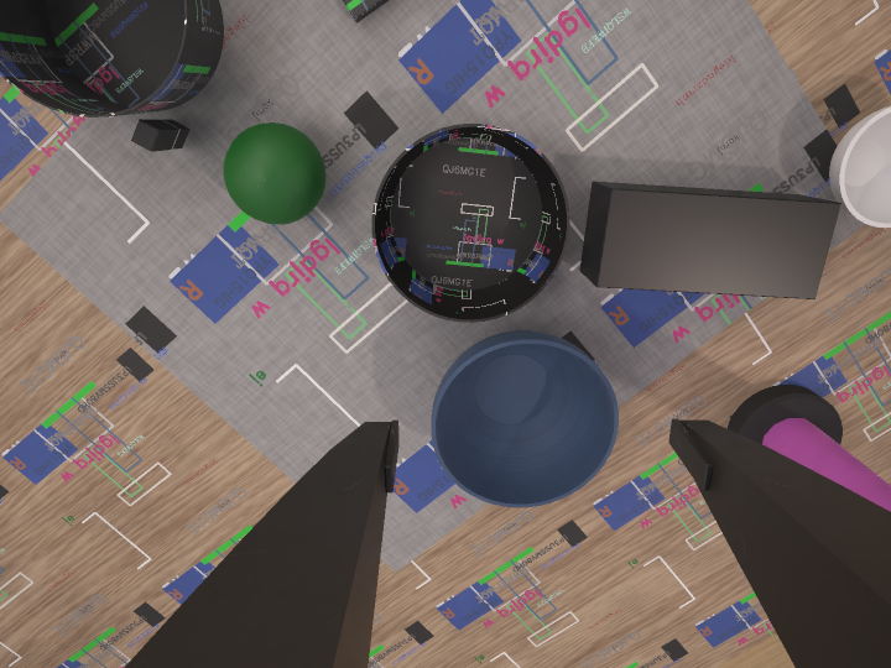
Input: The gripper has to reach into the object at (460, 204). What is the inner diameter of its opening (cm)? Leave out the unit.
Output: 12.8
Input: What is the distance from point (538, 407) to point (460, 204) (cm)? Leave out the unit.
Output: 17.9
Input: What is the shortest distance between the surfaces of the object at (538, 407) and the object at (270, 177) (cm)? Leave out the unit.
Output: 14.5
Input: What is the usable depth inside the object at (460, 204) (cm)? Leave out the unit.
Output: 4.8
